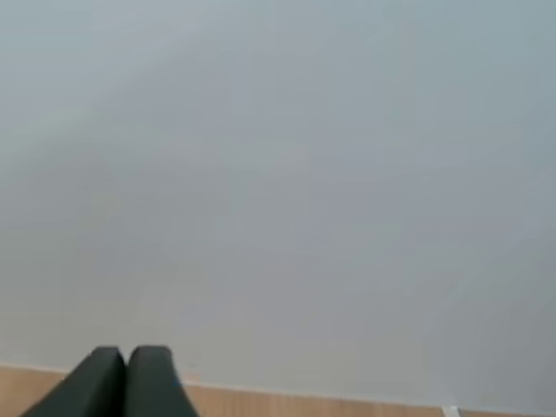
Input: Can you tell how far the surface at (243, 200) is from the camera?
Output: Roughly 477mm.
Input: Need depth of the surface at (317, 83) from the camera.
Output: Roughly 454mm.
Input: closer one? the surface at (119, 87) / the surface at (56, 411)
Output: The surface at (56, 411).
Input: Tell me the distance from the camera to the surface at (304, 155).
Output: Roughly 469mm.
Input: Depth reading at the surface at (139, 175)?
Output: Roughly 469mm.
Input: How far away from the viewer does the surface at (487, 195) sit?
Output: Roughly 483mm.
